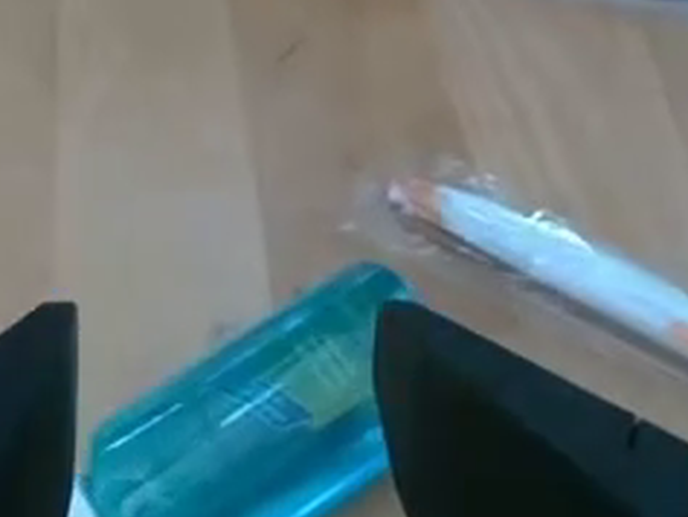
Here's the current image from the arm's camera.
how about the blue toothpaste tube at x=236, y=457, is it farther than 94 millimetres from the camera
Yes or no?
Yes
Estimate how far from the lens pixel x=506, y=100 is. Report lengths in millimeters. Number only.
225
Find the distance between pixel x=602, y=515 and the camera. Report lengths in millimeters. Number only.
70
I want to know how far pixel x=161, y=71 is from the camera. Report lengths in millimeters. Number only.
225
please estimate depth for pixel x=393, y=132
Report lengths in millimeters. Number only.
219
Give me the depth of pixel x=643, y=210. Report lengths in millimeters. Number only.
212
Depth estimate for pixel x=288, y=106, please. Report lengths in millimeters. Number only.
221
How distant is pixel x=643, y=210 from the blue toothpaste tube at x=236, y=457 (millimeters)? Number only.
103
